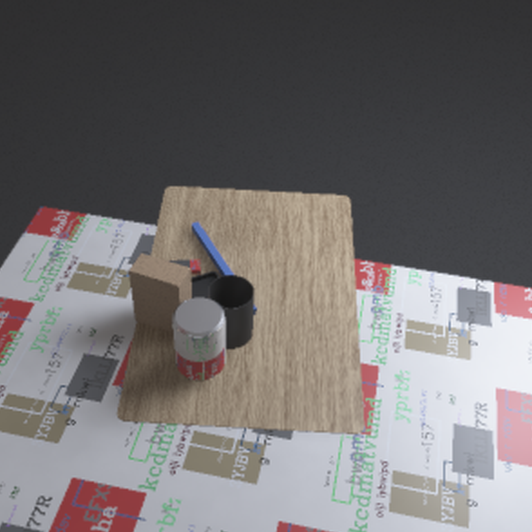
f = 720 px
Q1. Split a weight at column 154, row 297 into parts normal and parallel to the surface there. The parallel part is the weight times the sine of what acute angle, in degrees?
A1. 90

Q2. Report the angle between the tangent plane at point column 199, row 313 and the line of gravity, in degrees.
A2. 90

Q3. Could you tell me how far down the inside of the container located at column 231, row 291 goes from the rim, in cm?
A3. 9.0

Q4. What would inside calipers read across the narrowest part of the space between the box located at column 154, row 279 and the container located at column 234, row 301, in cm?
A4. 3.3

